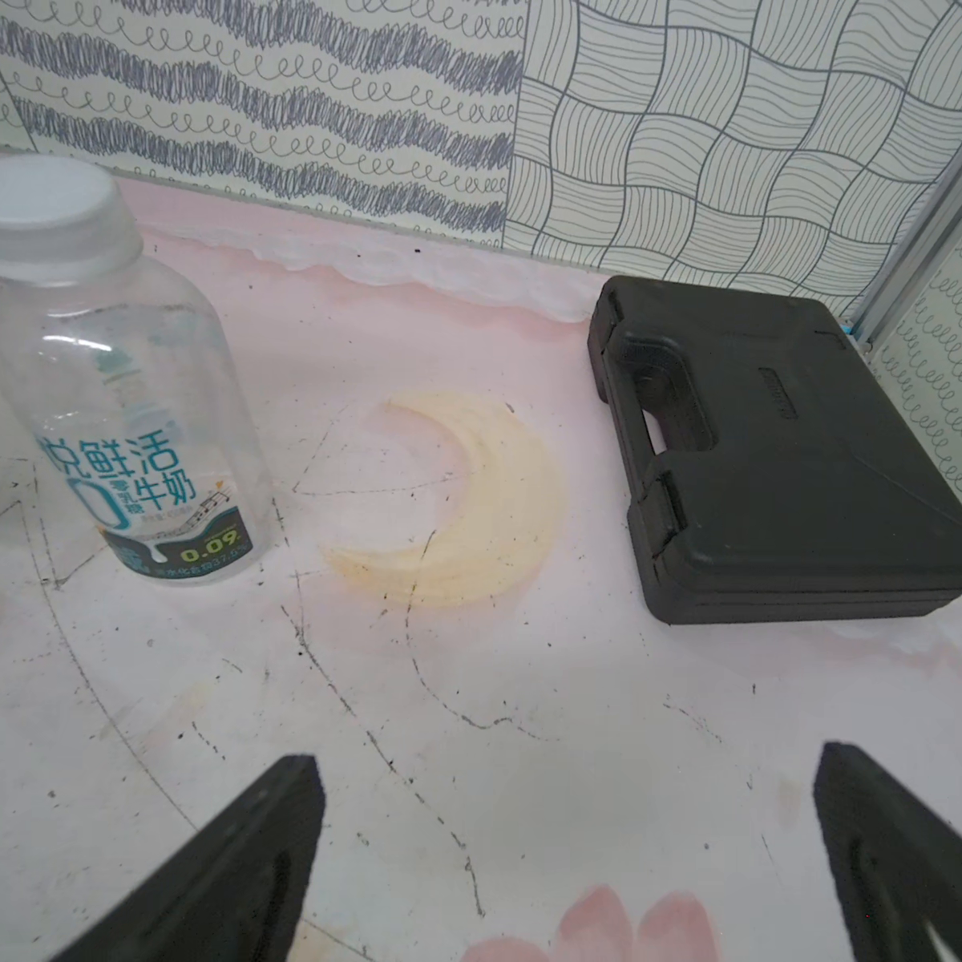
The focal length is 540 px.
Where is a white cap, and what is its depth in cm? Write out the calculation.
Location: (49, 228)
Endpoints: (17, 156), (69, 282)
Size in pixels = sqrt((69 - 17)^2 + (282 - 156)^2) = 136 px
Real size ≈ 4.0 cm
Depth = focal length * real size / size in pixels = 540 * 4.0 / 136 = 15.9 cm
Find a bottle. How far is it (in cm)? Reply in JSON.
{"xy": [102, 335], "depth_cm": 17.2}
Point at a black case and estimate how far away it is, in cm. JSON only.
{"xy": [797, 515], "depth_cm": 27.8}
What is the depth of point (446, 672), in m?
0.259
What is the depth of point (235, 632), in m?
0.251
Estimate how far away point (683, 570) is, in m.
0.260
